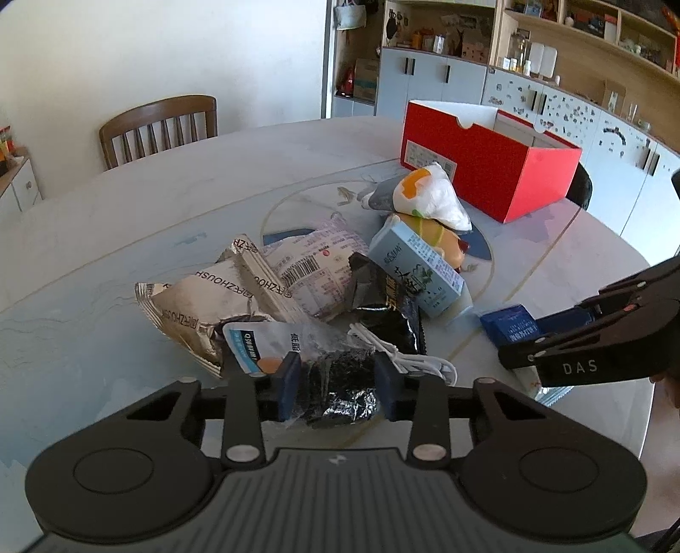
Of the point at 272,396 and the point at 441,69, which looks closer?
the point at 272,396

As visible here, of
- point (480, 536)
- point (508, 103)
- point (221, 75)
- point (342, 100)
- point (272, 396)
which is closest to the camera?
point (480, 536)

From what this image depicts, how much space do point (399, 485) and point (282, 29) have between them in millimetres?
1470

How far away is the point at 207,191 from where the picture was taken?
0.38m

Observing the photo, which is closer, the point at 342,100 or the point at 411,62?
the point at 411,62

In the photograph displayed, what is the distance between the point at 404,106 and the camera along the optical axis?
2.31 meters

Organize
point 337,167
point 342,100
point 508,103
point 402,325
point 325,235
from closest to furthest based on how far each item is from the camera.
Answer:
point 402,325, point 325,235, point 337,167, point 508,103, point 342,100

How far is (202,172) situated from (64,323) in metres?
0.31

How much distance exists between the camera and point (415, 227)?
0.26 m

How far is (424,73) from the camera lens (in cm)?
200.5

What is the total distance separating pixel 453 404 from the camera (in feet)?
0.29

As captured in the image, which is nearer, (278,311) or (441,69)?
(278,311)

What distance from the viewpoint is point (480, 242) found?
334 millimetres

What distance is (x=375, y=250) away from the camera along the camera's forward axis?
23.5 cm

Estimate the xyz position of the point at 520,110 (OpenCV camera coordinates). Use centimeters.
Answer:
(119.6, -113.4, 159.9)

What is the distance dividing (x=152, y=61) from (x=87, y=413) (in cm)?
117.9

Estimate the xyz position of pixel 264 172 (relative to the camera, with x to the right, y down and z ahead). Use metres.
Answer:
(-0.105, -0.161, 0.433)

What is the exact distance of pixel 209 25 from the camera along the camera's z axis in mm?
817

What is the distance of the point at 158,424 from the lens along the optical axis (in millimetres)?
64

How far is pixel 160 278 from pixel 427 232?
238mm

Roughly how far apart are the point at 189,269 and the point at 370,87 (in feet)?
9.40

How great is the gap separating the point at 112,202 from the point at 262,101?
1046mm

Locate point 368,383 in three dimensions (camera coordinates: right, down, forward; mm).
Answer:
(15, 46, 144)
